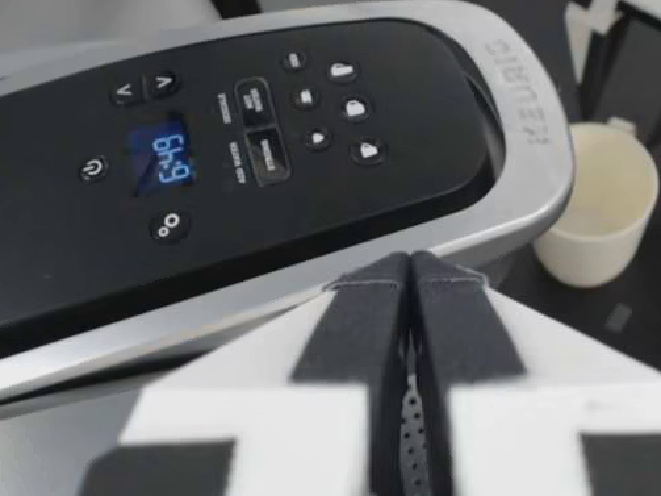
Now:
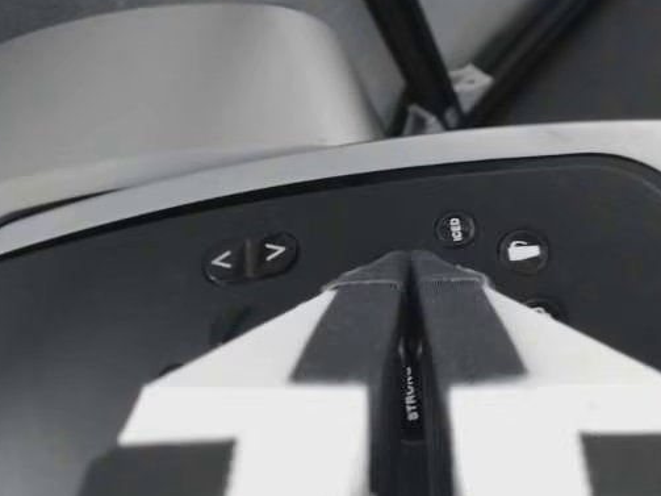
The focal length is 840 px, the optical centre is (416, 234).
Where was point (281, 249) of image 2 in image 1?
[169, 79]
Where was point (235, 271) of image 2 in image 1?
[135, 96]
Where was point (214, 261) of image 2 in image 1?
[119, 91]
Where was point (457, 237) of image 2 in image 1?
[296, 64]
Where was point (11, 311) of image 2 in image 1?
out of view
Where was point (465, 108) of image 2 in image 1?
hidden
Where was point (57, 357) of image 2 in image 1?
out of view
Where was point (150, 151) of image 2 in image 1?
[60, 40]
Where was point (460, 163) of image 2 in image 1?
[295, 26]
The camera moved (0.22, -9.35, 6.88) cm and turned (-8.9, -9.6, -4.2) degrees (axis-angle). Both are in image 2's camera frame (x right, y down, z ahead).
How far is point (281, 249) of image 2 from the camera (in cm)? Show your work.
In image 1: (169, 79)
Lens distortion: small
Without the rotation = (169, 79) rotated by (8.9, 9.6, 4.2) degrees = (326, -66)
Parallax in y = -66 - 249 = -315 px
Pixels from centre = -66 - 234 = -300 px
Depth = (focal length * move down - pixels from centre * move ahead) / parallax = (840 * (-9.35) - (-300) * 6.88) / (-315) = (-7854 - (-2064)) / (-315) = -5790 / (-315) = 18.4 cm
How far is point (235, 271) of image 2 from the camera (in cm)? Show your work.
In image 1: (135, 96)
Lens distortion: small
Without the rotation = (135, 96) rotated by (8.9, 9.6, 4.2) degrees = (292, -50)
Parallax in y = -50 - 271 = -321 px
Pixels from centre = -50 - 234 = -284 px
Depth = (focal length * move down - pixels from centre * move ahead) / parallax = (840 * (-9.35) - (-284) * 6.88) / (-321) = (-7854 - (-1953.92)) / (-321) = -5900.08 / (-321) = 18.4 cm
